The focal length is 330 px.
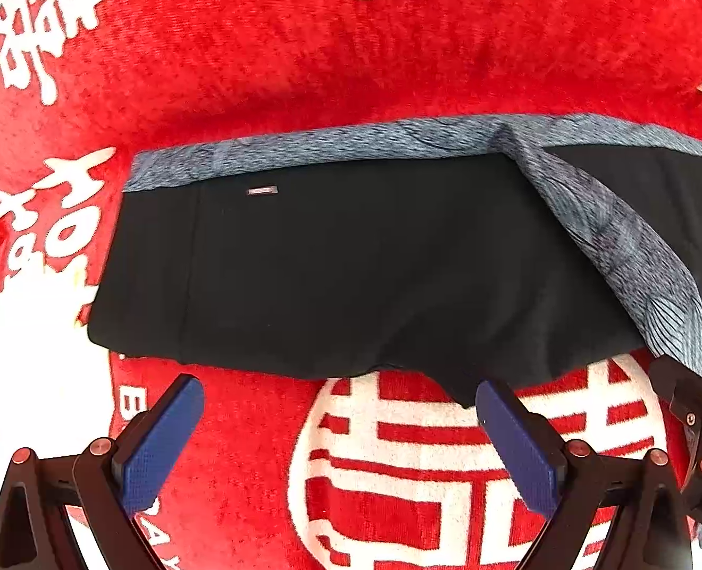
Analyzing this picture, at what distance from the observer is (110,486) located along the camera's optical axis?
0.160ft

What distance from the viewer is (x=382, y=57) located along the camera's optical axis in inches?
7.08

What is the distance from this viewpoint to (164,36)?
0.146 m

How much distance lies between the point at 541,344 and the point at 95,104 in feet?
1.194

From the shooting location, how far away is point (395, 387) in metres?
0.181

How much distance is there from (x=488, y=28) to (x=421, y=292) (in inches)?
6.83

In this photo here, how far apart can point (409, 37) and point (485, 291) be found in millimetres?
163

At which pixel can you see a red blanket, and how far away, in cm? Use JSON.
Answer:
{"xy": [282, 52], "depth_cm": 17.5}

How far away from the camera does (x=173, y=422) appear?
0.084 m

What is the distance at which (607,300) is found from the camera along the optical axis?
14.1cm

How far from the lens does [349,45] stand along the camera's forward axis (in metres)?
0.171

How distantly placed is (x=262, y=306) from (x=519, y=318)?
0.465ft

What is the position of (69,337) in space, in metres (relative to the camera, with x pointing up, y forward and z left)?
(-0.049, 0.215, 0.256)

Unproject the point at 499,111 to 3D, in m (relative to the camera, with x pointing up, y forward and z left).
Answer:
(0.130, 0.205, -0.114)

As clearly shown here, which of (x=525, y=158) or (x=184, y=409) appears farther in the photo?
(x=525, y=158)

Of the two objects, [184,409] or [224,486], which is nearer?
[184,409]

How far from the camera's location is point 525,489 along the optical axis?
69mm
